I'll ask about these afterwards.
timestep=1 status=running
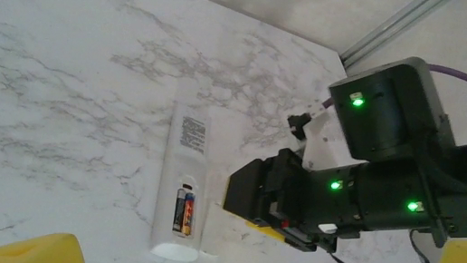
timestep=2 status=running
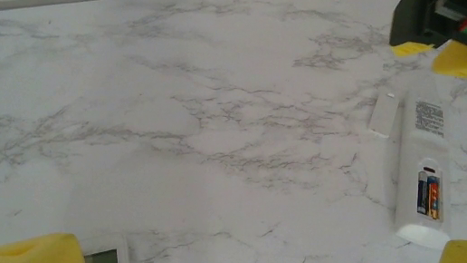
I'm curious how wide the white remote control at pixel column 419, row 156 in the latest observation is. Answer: 2.0 inches
